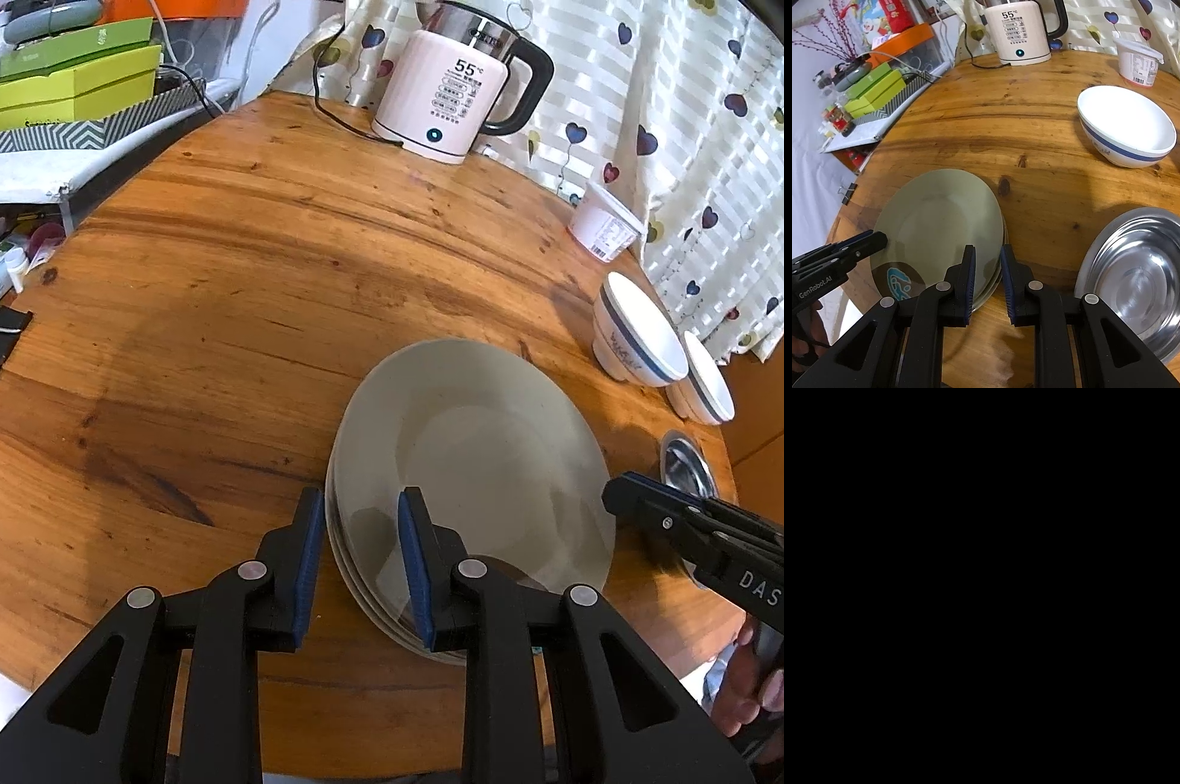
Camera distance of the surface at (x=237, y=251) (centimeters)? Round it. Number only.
21
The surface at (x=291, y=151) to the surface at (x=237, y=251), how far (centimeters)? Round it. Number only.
19
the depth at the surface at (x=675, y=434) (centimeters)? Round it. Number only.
23
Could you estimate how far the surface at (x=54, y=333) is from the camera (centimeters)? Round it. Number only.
13
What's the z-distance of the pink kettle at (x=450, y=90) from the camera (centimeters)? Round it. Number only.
35
